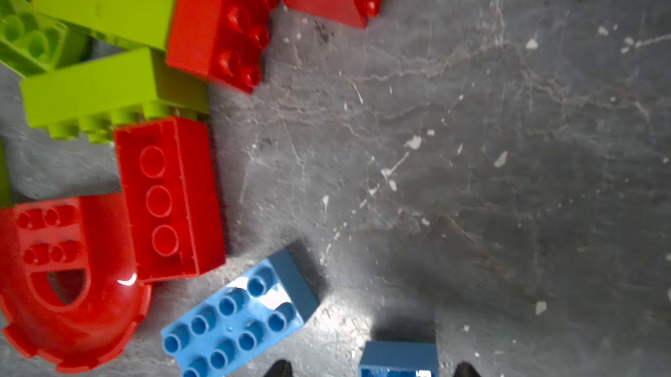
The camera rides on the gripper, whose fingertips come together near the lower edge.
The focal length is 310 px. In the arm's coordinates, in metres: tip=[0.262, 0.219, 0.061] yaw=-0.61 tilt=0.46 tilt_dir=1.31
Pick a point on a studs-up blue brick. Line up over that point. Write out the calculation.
Studs-up blue brick: at (267, 303)
Going straight down, the gripper lands at: (391, 309)
Offset right in the picture ≈ -0.051 m
Offset up in the picture ≈ 0.007 m
Picture right, in the arm's axes = (cos(yaw), sin(yaw)) = (cos(-0.61), sin(-0.61)) = (0.820, -0.573)
Picture up, in the arm's axes = (-sin(yaw), cos(yaw)) = (0.573, 0.820)
Move = offset right × picture right + offset up × picture up = -0.051 × (0.820, -0.573) + 0.007 × (0.573, 0.820) = (-0.038, 0.035) m
Goal = tip + move = (0.262, 0.219) + (-0.038, 0.035) = (0.224, 0.254) m
Length of the move = √((-0.038)² + 0.035²) = 0.052 m
Lined up before the move (within 0.02 m)? 0.052 ≥ 0.02, so no
